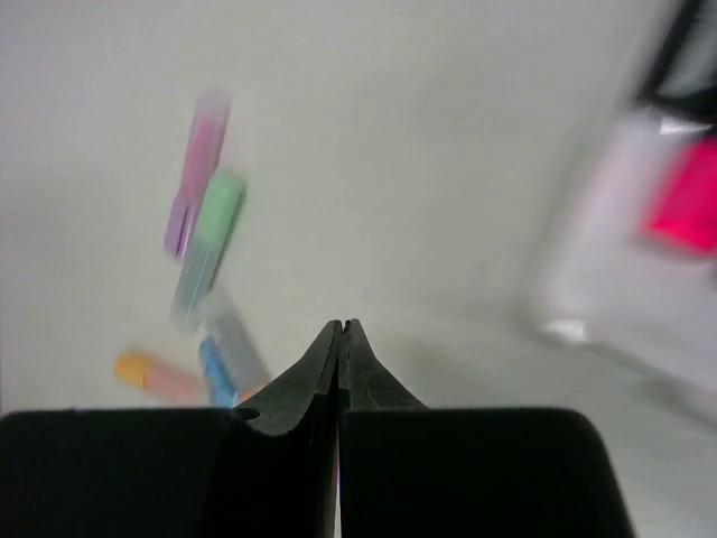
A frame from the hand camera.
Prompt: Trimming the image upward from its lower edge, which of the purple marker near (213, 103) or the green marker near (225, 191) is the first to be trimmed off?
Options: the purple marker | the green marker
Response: the green marker

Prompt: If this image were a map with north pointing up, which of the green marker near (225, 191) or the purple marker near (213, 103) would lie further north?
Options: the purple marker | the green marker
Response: the purple marker

